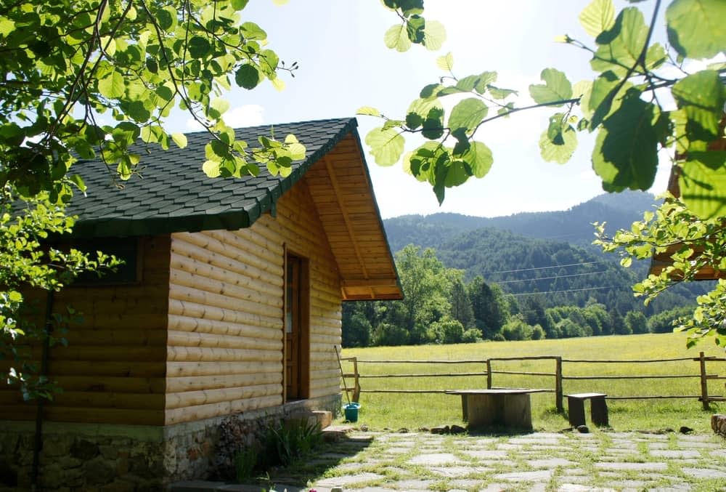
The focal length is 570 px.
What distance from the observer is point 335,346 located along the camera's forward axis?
36.8ft

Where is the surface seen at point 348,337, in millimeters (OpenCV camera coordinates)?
(-1587, 10256, 63844)

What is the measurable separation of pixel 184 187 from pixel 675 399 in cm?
1348

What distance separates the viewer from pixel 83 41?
8.23 ft

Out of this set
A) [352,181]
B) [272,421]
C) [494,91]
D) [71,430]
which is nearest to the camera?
[494,91]

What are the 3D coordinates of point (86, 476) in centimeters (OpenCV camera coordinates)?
(-257, 214, 529)

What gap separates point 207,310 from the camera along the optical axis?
618 cm

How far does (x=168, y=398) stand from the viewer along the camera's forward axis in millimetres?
5324

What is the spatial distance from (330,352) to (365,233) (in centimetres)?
243

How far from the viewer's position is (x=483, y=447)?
26.9 ft

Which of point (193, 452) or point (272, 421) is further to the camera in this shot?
point (272, 421)

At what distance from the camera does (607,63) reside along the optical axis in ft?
2.69

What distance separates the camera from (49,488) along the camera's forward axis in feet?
17.6

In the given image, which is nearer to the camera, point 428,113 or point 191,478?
point 428,113

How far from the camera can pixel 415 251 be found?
7425 cm

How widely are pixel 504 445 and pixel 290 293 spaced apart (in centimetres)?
416

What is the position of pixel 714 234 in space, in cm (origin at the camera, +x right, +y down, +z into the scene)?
(202, -7, 328)

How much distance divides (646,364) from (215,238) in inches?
995

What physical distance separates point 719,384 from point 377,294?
1271 cm

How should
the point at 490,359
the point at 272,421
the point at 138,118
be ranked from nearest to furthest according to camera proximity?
1. the point at 138,118
2. the point at 272,421
3. the point at 490,359

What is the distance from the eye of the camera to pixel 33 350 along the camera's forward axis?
5.69m

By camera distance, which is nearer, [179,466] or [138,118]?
[138,118]

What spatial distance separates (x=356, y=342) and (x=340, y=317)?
52.8 m
